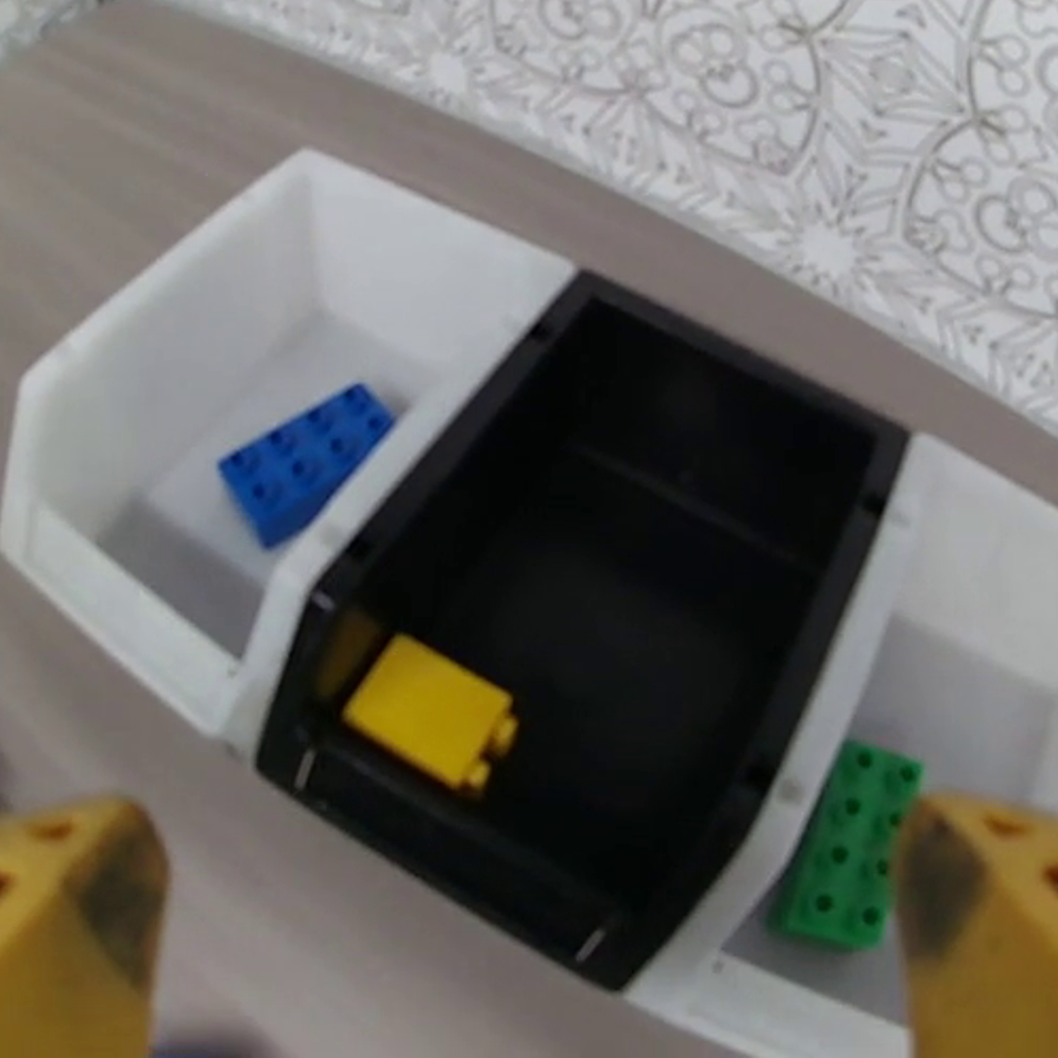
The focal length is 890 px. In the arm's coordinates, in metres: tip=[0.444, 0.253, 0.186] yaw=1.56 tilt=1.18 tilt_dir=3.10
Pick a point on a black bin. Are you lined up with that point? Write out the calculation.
Black bin: pixel (654, 554)
Going straight down, the gripper lands at: (507, 969)
Gap right in the picture: about 0.049 m
Gap up in the picture: about 0.146 m
Picture right, in the arm's axes = (cos(yaw), sin(yaw)) = (cos(1.56), sin(1.56)) = (0.011, 1.000)
Picture up, in the arm's axes = (-sin(yaw), cos(yaw)) = (-1.000, 0.011)
Move = gap right * picture right + gap up * picture up = 0.049 * (0.011, 1.000) + 0.146 * (-1.000, 0.011) = (-0.145, 0.051) m
Goal = tip + move = (0.444, 0.253) + (-0.145, 0.051) = (0.299, 0.304) m
Length of the move = sqrt((-0.145)^2 + 0.051^2) = 0.154 m
Lined up (within 0.02 m)? 0.154 >= 0.02, so no
